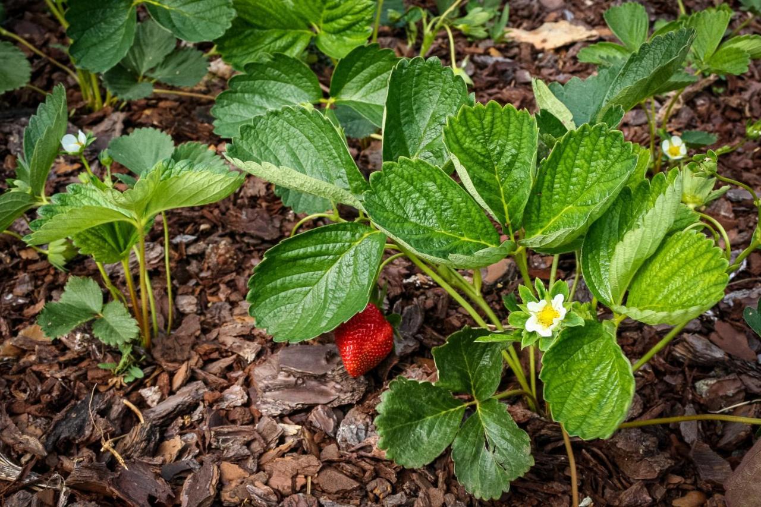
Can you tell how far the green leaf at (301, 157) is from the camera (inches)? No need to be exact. 21 inches
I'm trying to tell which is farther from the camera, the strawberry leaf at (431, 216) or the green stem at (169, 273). the green stem
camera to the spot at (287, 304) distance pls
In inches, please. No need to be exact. 20 inches
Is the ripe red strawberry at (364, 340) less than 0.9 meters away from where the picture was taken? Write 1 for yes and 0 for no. 1
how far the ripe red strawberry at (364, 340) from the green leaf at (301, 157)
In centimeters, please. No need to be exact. 10 centimeters
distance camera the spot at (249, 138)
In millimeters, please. 525 millimeters
